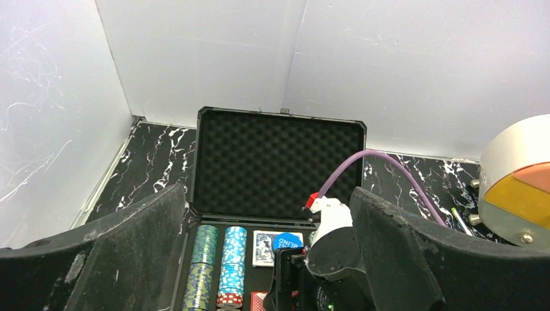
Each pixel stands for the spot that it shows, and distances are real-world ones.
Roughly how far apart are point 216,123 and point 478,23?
0.562 m

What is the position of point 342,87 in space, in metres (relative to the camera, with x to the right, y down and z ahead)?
(0.175, -0.170, 0.674)

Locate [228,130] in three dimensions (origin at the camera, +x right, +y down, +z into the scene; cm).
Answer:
(-8.1, -5.4, 55.1)

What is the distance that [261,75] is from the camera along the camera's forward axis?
0.661 m

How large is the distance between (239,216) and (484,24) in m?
0.622

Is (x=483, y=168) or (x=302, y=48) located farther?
(x=483, y=168)

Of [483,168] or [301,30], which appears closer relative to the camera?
[301,30]

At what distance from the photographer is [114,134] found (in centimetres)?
68.8

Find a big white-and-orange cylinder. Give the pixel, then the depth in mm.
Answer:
[519, 182], 518 mm

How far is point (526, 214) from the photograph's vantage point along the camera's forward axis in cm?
54.6

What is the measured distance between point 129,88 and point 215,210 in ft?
1.328

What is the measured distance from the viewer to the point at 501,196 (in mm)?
551

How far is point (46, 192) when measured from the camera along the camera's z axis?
48.7cm

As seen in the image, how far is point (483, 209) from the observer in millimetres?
590

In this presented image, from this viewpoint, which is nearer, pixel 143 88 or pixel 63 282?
pixel 63 282

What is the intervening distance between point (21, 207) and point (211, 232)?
0.983 ft

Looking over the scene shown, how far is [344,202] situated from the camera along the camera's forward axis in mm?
568

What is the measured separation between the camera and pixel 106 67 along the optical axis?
2.022 ft
